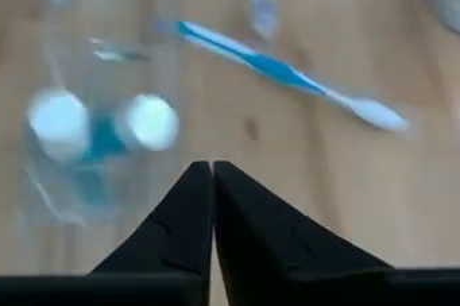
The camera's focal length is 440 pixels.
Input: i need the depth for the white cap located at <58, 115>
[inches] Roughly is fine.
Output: 7 in
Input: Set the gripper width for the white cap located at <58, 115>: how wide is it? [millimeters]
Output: 24 mm
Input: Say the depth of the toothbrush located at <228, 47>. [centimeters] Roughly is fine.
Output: 32 cm
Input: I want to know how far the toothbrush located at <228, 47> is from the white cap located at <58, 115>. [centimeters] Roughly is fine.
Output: 17 cm
